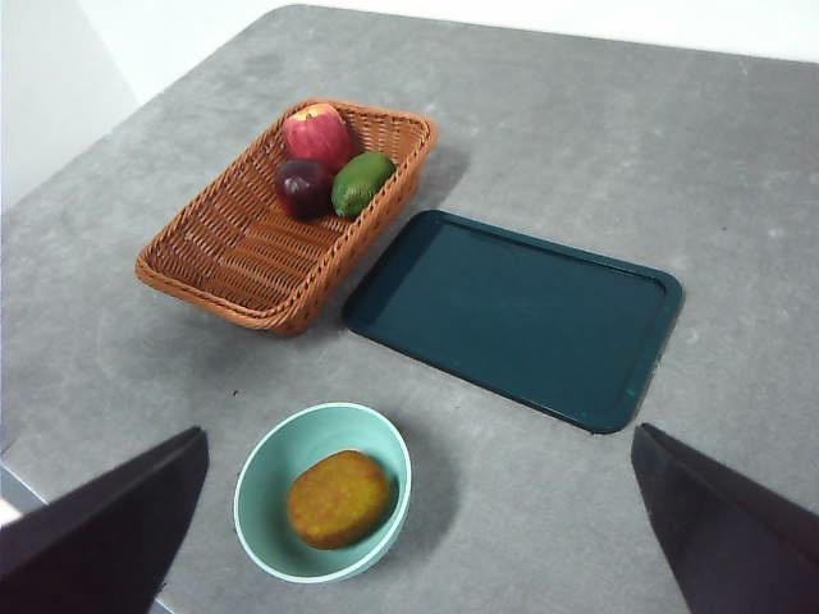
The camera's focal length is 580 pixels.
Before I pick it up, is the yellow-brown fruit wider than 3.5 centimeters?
yes
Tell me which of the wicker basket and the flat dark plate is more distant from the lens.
the wicker basket
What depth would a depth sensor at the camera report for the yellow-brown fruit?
39.1 centimeters
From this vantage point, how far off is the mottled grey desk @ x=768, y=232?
51.1 centimeters
